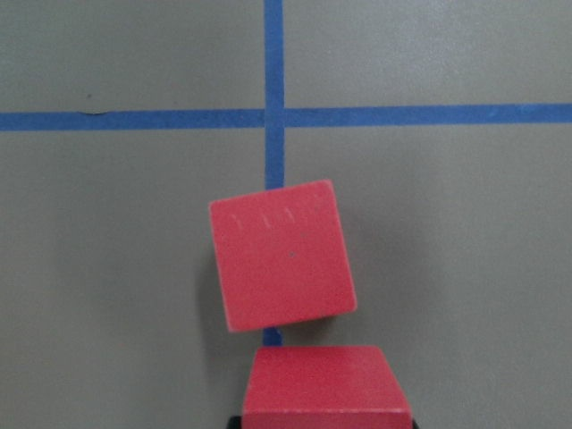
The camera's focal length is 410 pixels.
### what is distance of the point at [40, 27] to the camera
Approx. 223 mm.

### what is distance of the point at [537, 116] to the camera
Approx. 205 mm.

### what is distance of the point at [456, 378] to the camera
Approx. 199 mm.

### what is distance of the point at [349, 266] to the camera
Approx. 205 mm.

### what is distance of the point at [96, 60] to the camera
Approx. 219 mm.

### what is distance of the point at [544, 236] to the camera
Approx. 201 mm.

